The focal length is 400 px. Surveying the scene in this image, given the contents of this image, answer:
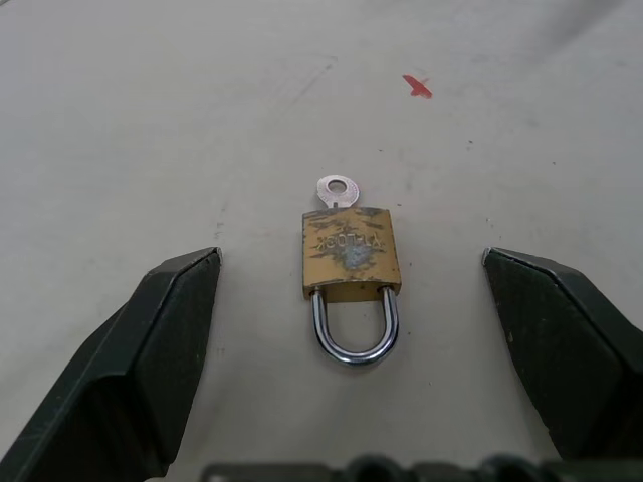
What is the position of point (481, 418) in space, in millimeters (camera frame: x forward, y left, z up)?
(79, -33, -35)

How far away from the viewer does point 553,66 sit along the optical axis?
14.3cm

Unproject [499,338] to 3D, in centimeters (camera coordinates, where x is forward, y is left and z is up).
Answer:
(8.9, -4.1, -2.2)

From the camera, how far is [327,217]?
0.100 metres

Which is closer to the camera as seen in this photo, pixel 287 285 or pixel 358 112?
pixel 287 285

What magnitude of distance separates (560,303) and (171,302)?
7.1 centimetres

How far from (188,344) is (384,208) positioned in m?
0.062

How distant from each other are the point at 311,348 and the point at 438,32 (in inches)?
5.48

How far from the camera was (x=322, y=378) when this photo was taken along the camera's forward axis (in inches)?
3.30

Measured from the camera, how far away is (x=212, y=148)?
12.4cm

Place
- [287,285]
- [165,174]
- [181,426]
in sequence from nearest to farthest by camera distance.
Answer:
[181,426]
[287,285]
[165,174]

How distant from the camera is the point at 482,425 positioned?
0.257 ft

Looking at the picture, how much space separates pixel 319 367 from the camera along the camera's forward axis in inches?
3.35

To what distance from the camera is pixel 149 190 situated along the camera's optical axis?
115mm

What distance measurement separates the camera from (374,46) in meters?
0.154

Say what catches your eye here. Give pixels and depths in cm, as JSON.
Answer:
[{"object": "brass padlock", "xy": [351, 263], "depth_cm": 9.2}, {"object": "key", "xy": [337, 190], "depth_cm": 11.4}]

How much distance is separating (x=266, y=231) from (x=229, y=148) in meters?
0.035

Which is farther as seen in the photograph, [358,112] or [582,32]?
[582,32]
